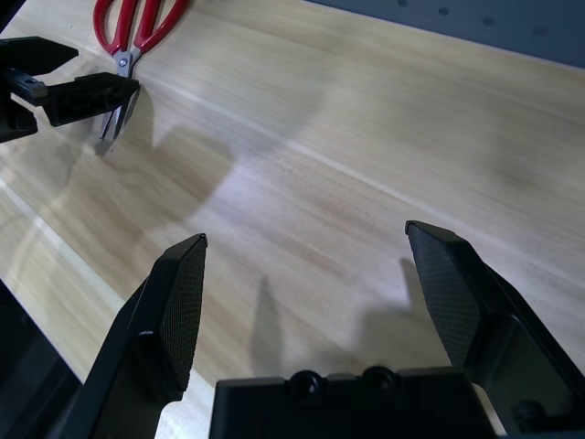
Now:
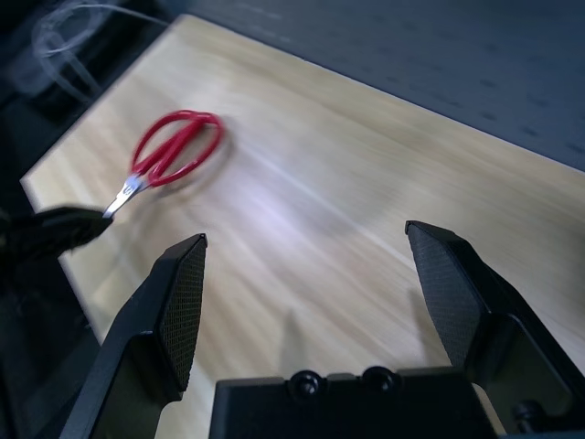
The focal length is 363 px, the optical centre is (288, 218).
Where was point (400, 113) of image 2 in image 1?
[316, 18]
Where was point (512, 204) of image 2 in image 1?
[434, 91]
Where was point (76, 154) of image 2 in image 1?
out of view
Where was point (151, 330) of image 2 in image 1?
on the gripper
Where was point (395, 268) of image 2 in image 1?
[326, 174]
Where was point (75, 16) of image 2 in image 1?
out of view
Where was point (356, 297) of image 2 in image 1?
[290, 211]
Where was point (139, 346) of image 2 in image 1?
on the gripper
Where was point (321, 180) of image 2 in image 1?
[241, 100]
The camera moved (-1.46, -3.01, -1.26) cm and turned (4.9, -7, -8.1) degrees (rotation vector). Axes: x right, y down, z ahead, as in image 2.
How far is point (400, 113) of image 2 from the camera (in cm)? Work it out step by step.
Match in image 1: (316, 18)
Lens distortion: small
Corrected for the turn = (316, 18) rotated by (-4.9, 7, 8.1) degrees = (384, 62)
Parallax in y = 62 - 113 = -51 px
Pixels from centre = 62 - 218 = -156 px
Depth = (focal length · move down - pixels from centre · move ahead) / parallax = (363 · (-3.01) - (-156) · (-1.26)) / (-51) = (-1092.63 - 196.56) / (-51) = -1289.19 / (-51) = 25.3 cm
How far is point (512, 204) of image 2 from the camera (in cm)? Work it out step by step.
Match in image 1: (434, 91)
Lens distortion: small
Corrected for the turn = (434, 91) rotated by (-4.9, 7, 8.1) degrees = (499, 144)
Parallax in y = 144 - 204 = -60 px
Pixels from centre = 144 - 218 = -74 px
Depth = (focal length · move down - pixels from centre · move ahead) / parallax = (363 · (-3.01) - (-74) · (-1.26)) / (-60) = (-1092.63 - 93.24) / (-60) = -1185.87 / (-60) = 19.8 cm
